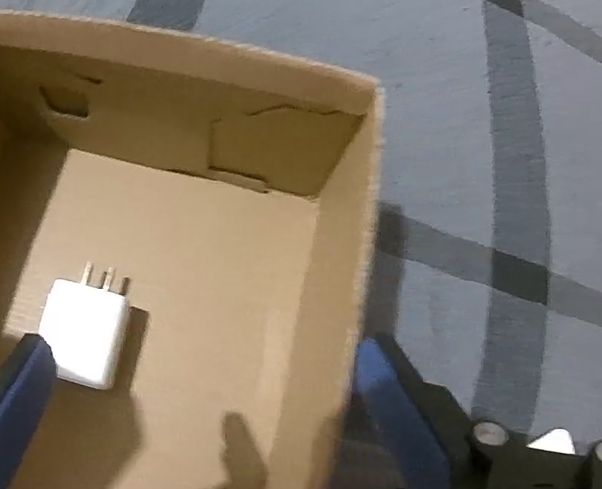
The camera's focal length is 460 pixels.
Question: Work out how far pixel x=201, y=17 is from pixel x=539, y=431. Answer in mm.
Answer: About 393 mm

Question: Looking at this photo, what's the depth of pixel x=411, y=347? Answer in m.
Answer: About 0.277 m

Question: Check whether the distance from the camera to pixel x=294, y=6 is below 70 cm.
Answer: Yep

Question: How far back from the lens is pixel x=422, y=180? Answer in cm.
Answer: About 31.4 cm

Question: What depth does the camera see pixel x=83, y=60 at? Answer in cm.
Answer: About 19.2 cm

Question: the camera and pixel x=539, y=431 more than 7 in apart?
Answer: Yep

